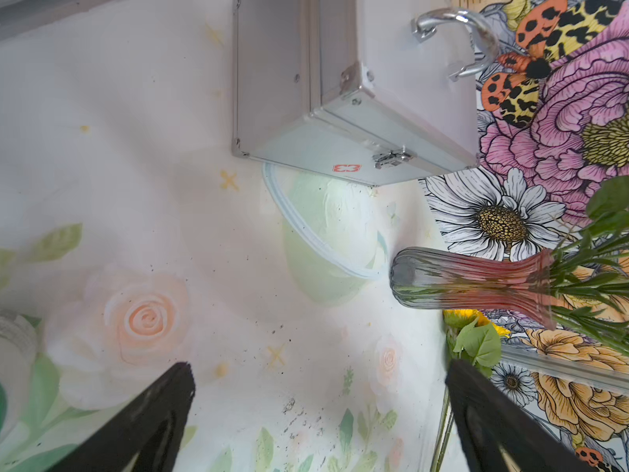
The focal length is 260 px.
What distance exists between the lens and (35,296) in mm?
177

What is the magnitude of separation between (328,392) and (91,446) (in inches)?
13.04

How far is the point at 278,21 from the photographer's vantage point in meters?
0.212

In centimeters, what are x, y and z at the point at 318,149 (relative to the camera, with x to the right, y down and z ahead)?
(0.4, -7.9, 25.5)

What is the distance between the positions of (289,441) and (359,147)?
311 millimetres

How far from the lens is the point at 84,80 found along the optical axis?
19.5cm

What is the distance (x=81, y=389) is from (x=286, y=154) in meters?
0.235

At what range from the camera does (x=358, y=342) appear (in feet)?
1.308

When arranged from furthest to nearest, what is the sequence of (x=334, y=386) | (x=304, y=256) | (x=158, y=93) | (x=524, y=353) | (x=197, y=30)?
1. (x=524, y=353)
2. (x=334, y=386)
3. (x=304, y=256)
4. (x=197, y=30)
5. (x=158, y=93)

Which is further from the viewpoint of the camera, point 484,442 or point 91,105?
point 91,105

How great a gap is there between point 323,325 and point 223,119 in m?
0.257

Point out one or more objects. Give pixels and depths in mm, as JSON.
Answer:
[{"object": "pale green plate", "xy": [320, 244], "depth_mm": 353}]

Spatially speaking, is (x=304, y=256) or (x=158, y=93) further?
(x=304, y=256)

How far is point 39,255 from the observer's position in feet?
0.585

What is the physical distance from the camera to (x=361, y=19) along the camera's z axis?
0.516 feet

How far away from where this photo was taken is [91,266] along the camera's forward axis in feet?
0.643

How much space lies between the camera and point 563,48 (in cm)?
31.5

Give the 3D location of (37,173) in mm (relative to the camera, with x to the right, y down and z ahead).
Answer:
(-182, -39, 179)
